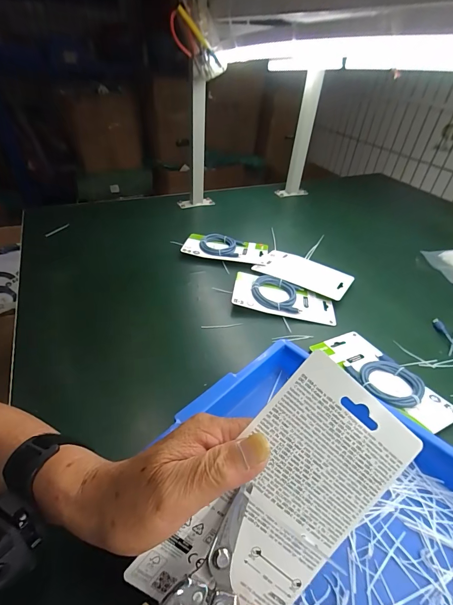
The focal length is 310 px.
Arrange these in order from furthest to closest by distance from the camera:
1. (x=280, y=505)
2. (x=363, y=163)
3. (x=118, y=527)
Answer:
(x=363, y=163), (x=280, y=505), (x=118, y=527)

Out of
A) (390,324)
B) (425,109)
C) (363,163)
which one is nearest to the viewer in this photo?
(390,324)

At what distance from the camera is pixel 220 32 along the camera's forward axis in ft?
2.099

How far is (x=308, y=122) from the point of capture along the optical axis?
887 mm

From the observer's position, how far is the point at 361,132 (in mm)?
1966

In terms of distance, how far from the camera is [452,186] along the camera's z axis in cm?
154.3

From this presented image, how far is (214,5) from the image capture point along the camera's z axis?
0.612m

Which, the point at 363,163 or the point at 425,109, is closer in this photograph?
the point at 425,109

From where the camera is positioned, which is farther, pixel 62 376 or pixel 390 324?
pixel 390 324

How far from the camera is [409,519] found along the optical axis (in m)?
0.305

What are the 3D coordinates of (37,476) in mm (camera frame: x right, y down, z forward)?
(-131, 120, 209)

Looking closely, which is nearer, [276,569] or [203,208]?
[276,569]

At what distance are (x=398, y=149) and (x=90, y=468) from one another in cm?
220.4

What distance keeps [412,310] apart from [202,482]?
0.547 metres

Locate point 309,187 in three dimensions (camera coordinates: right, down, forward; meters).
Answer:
(0.272, -0.379, 1.058)

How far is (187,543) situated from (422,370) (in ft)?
1.408

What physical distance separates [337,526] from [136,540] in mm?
126

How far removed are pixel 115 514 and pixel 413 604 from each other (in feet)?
0.868

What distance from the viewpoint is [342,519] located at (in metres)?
0.200

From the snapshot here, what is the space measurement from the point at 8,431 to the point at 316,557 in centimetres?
25.3

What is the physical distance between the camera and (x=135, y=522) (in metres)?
0.164

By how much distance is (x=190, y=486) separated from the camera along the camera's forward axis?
167 mm

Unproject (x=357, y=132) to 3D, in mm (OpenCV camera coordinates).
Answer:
(804, -1053, 2002)
